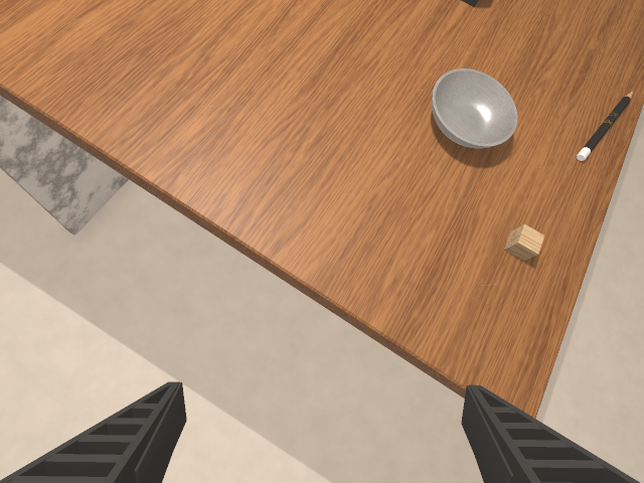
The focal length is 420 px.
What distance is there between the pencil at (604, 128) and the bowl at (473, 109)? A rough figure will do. Best guess: 16 centimeters.
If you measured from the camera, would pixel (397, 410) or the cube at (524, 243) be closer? The cube at (524, 243).
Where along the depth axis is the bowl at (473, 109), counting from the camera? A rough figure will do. It's about 46 centimeters away.
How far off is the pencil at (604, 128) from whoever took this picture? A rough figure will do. The pencil at (604, 128) sits about 48 centimeters away.
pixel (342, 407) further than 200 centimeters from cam No
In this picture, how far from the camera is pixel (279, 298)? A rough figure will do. Roughly 112 centimeters from the viewpoint.
